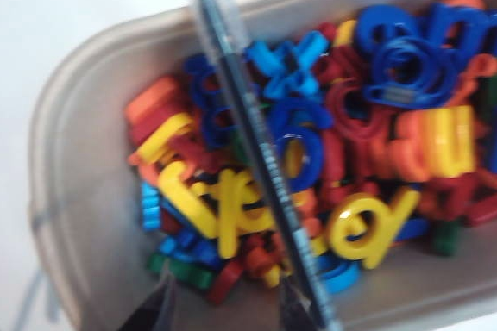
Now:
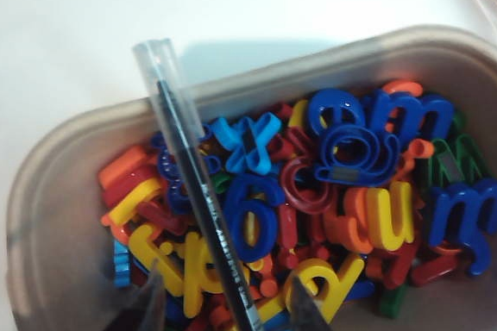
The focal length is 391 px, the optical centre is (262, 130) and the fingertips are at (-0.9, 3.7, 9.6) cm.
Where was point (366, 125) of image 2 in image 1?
[423, 39]
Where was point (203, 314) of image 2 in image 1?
[239, 256]
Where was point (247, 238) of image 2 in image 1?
[288, 170]
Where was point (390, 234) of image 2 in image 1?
[449, 160]
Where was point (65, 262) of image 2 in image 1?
[91, 206]
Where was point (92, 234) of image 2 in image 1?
[119, 176]
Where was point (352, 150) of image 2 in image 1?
[406, 71]
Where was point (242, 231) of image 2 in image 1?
[283, 163]
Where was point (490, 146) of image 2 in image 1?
out of view
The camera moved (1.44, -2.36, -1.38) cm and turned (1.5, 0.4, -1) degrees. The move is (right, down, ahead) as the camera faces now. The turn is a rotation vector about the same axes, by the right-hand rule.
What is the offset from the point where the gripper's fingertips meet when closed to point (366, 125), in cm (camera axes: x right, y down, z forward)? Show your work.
Match in image 1: (423, 39)
Lens distortion: small
Corrected for the turn = (423, 39) rotated by (-1.5, -0.4, 1) degrees = (420, 53)
Disparity in y = 53 − 125 = -72 px
Pixels from centre = 53 − 130 = -77 px
Depth = (focal length × move down − pixels from centre × move ahead) ÷ disparity = (391 × (-2.36) − (-77) × (-1.38)) ÷ (-72) = (-922.76 − 106.26) ÷ (-72) = -1029.02 ÷ (-72) = 14.3 cm
Right of the camera = (x − centre x) × depth ÷ focal length = (366 − 262) × 14.3 ÷ 391 = 3.8 cm
Down from the camera = (y − centre y) × depth ÷ focal length = (125 − 130) × 14.3 ÷ 391 = -0.2 cm
Offset = (right, down, depth) − fingertips = (3.8, -0.2, 14.3) − (-0.9, 3.7, 9.6) = (4.7, -3.9, 4.7) cm
Between the fingers? no
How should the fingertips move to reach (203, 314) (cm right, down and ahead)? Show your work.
Match in image 1: (239, 256)
Lens distortion: small
Corrected for the turn = (239, 256) rotated by (-1.5, -0.4, 1) degrees = (234, 267)
Disparity in y = 267 − 314 = -47 px
Pixels from centre = 267 − 130 = 137 px
Depth = (focal length × move down − pixels from centre × move ahead) ÷ disparity = (391 × (-2.36) − 137 × (-1.38)) ÷ (-47) = (-922.76 − (-189.06)) ÷ (-47) = -733.7 ÷ (-47) = 15.6 cm
Right of the camera = (x − centre x) × depth ÷ focal length = (203 − 262) × 15.6 ÷ 391 = -2.4 cm
Down from the camera = (y − centre y) × depth ÷ focal length = (314 − 130) × 15.6 ÷ 391 = 7.3 cm
Offset = (right, down, depth) − fingertips = (-2.4, 7.3, 15.6) − (-0.9, 3.7, 9.6) = (-1.5, 3.6, 6.0) cm
Between the fingers? no
